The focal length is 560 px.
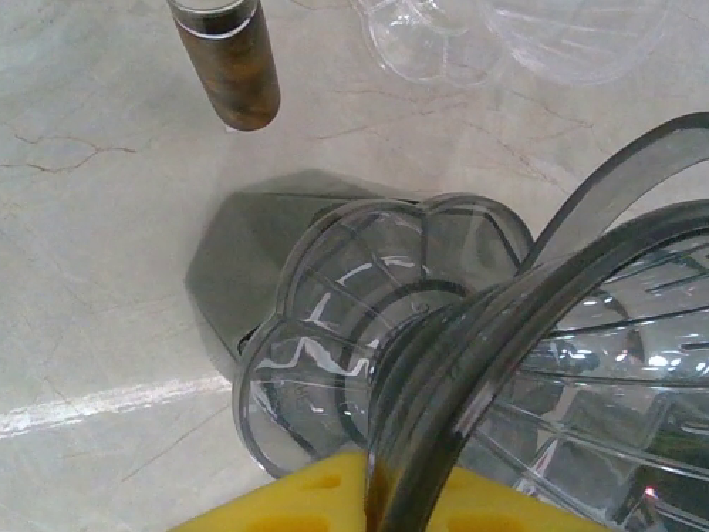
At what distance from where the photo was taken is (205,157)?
0.211m

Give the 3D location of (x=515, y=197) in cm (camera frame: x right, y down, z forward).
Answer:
(8.1, -3.5, 27.8)

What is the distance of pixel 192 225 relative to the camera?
21.3cm

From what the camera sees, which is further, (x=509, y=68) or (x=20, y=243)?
(x=509, y=68)

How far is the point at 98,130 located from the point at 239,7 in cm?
9.9

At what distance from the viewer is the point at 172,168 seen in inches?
8.14

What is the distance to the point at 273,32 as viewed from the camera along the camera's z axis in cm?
21.4

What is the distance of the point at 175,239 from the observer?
0.693ft

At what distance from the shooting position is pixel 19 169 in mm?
186

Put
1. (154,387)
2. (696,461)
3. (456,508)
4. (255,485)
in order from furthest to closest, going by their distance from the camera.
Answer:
(255,485), (154,387), (696,461), (456,508)

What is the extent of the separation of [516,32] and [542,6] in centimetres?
2.0

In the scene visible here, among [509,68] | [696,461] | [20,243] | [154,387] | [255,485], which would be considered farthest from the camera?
[509,68]

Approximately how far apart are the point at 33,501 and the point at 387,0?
23.7cm

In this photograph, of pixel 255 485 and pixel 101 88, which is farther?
pixel 255 485

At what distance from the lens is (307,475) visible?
0.080 meters

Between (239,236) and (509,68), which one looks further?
(509,68)

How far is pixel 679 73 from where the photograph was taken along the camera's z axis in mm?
317

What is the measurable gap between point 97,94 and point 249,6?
0.096 meters

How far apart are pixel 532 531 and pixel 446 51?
224 mm

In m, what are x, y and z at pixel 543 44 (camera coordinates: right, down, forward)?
(0.093, -0.109, 0.270)

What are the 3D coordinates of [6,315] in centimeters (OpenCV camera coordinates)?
(-11.7, 1.7, 19.1)

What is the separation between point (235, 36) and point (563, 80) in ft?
0.680

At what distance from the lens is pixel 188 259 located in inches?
8.44
